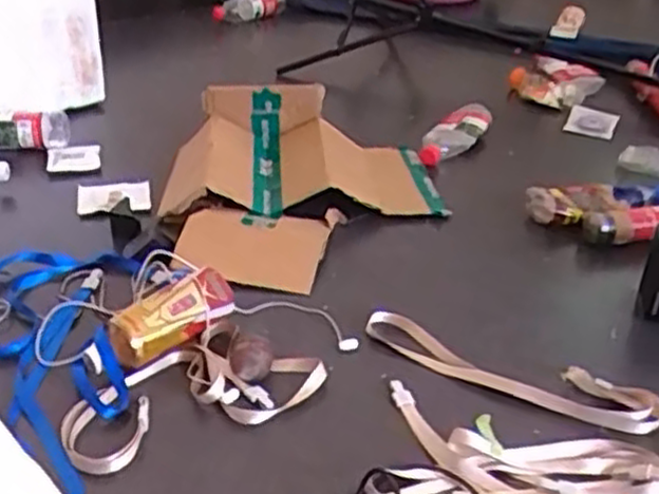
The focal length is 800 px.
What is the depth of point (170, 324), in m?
0.900
